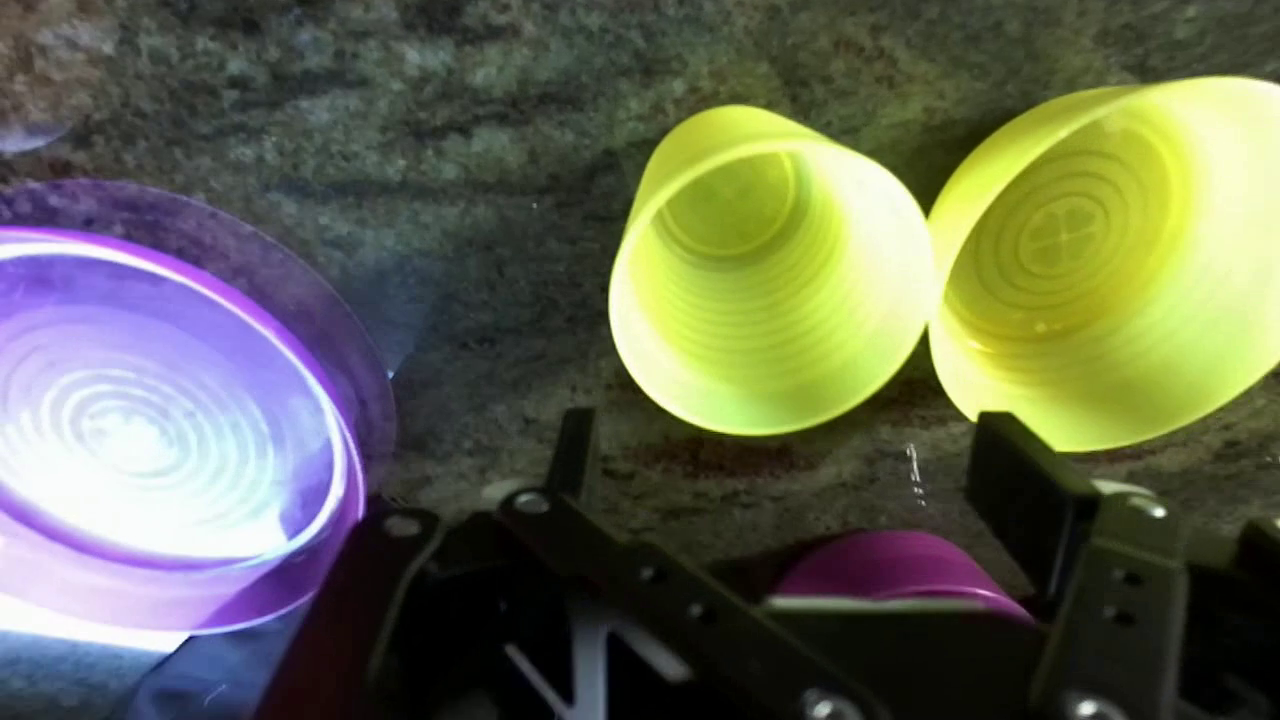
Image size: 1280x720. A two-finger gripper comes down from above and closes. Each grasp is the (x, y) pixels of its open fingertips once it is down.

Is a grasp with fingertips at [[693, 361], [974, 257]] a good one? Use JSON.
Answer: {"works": false, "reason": "finger_hits_object"}

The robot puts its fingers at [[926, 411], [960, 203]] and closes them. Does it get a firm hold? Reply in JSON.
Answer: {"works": false, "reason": "slips"}

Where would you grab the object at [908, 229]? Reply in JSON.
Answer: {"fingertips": [[628, 287], [875, 156]]}

